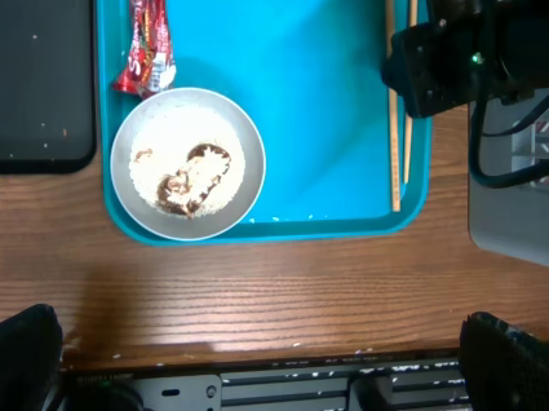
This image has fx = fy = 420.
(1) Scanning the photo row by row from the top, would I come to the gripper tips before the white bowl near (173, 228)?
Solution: no
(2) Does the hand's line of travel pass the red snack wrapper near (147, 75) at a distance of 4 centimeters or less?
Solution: no
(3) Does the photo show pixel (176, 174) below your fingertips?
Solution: no
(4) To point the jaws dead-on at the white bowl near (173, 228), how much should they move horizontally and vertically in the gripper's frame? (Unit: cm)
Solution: left 7 centimeters and down 12 centimeters
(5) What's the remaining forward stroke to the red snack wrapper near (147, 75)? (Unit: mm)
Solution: 269 millimeters
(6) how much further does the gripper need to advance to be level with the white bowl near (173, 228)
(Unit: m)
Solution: 0.23 meters
